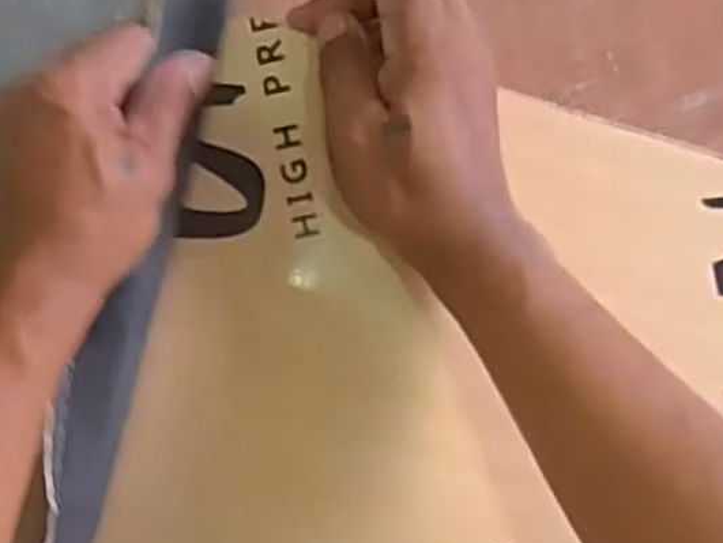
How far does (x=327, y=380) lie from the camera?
0.44m

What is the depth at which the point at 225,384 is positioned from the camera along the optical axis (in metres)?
0.43

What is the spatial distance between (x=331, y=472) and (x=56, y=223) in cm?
19.1

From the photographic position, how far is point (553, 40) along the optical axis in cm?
48.4

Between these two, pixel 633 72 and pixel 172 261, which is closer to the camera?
pixel 172 261

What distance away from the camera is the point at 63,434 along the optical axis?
0.38m

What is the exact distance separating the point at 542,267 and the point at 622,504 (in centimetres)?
9.9

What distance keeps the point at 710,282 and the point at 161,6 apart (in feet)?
0.95

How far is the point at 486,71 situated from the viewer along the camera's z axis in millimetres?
384

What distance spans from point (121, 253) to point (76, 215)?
0.095ft

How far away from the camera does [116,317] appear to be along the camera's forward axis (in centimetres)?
39.0

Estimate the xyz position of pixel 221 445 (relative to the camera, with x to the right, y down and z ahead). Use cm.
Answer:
(-7.1, 8.8, 43.0)

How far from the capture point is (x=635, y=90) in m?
0.49

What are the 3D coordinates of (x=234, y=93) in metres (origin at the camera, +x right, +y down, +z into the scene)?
(-0.063, -0.085, 0.427)

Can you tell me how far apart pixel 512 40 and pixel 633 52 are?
59 millimetres

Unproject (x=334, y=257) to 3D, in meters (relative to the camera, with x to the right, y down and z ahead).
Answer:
(-0.015, -0.006, 0.435)

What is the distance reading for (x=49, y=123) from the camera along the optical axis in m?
0.34

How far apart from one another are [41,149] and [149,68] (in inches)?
2.62

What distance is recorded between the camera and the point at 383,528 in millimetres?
443
